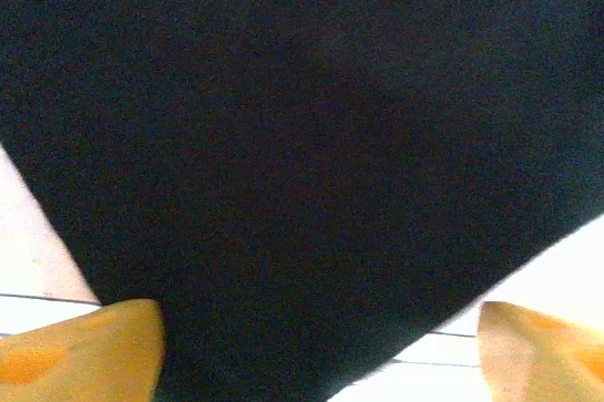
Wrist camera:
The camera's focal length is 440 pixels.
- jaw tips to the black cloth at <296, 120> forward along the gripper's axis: 2cm
